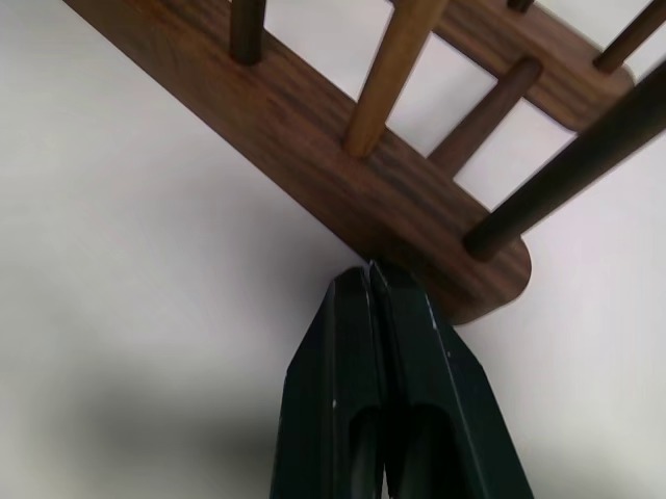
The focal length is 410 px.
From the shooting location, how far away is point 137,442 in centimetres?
8.3

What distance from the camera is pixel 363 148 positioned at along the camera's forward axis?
0.093 metres

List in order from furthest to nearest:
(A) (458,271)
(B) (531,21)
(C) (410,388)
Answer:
(B) (531,21) > (A) (458,271) > (C) (410,388)

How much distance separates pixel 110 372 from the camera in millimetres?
88

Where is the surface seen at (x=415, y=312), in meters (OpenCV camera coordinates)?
(0.015, 0.011, 0.070)

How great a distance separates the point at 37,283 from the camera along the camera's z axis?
0.092m

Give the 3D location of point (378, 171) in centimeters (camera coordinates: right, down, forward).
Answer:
(1.2, -1.8, 9.6)

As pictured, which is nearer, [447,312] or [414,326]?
[414,326]

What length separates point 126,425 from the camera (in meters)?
0.084

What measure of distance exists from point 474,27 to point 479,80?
0.020 meters

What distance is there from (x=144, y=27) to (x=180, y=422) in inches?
3.95

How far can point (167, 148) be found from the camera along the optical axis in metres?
0.114

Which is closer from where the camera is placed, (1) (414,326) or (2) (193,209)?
(1) (414,326)

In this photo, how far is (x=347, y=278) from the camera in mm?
82

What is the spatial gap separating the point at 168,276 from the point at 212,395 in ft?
0.100

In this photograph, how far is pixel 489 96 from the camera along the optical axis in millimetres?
144

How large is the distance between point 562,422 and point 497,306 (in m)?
0.041

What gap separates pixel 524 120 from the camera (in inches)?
6.39

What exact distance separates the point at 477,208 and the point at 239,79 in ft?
0.215

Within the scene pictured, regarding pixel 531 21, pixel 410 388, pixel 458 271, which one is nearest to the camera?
pixel 410 388

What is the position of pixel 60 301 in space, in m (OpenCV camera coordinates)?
(-0.060, 0.012, 0.092)

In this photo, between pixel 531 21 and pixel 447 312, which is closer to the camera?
pixel 447 312

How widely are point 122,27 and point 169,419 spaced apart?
0.107m
